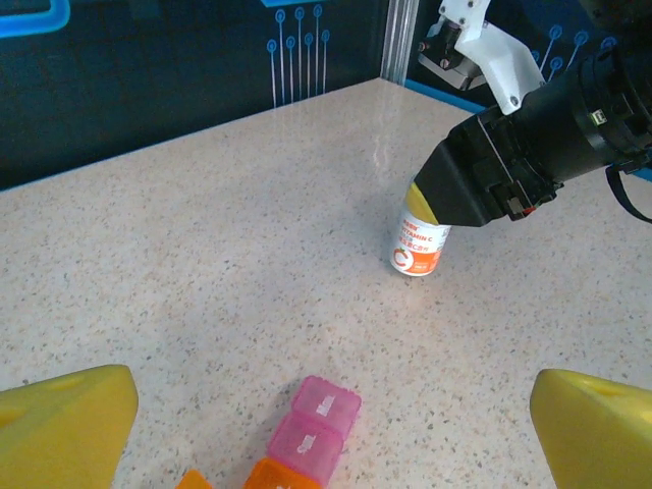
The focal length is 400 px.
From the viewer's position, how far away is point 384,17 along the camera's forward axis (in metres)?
0.728

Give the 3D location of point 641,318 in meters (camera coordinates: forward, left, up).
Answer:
(0.335, -0.270, -0.064)

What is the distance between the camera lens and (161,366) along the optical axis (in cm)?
28.4

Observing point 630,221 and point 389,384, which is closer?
point 389,384

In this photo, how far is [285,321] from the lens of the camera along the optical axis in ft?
1.047

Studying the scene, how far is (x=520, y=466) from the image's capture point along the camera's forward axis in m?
0.242

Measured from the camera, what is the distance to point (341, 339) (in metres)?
0.308

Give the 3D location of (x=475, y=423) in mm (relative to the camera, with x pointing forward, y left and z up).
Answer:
(262, -99, -119)

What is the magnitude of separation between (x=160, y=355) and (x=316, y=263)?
0.153 m

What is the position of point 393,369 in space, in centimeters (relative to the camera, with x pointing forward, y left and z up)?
(29.0, -5.0, -9.2)

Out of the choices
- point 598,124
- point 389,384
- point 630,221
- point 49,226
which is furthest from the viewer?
point 630,221

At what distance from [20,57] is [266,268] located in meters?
0.351

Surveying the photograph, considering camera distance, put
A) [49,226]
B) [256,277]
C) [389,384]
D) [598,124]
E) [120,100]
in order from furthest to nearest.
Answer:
[120,100]
[49,226]
[256,277]
[389,384]
[598,124]

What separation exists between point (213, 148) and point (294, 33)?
0.808 feet

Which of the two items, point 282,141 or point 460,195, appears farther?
point 282,141

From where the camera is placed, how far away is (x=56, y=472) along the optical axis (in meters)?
0.068

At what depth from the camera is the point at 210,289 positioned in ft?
1.116

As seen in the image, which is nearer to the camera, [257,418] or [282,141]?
[257,418]

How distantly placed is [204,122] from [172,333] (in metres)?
0.391

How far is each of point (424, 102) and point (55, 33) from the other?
531 millimetres

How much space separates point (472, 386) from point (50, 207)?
44.3cm

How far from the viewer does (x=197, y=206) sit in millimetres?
431

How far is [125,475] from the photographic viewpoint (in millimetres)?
230
